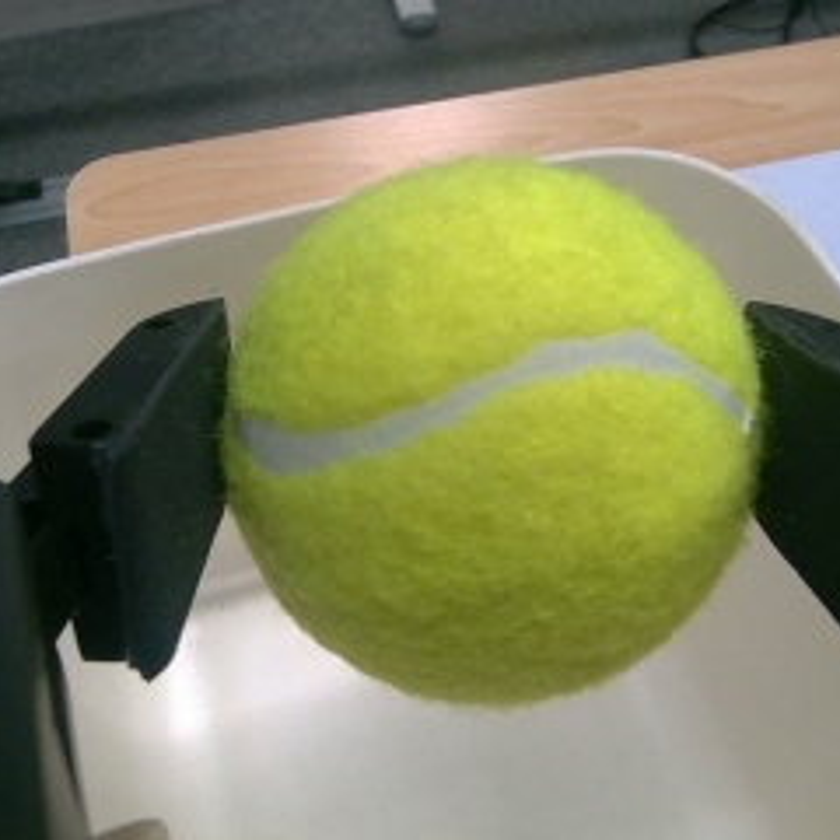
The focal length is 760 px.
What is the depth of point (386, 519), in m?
0.07
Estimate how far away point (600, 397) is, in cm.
6.3
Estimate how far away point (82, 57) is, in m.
1.38
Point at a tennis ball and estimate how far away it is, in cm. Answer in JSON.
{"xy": [491, 376], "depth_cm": 6.3}
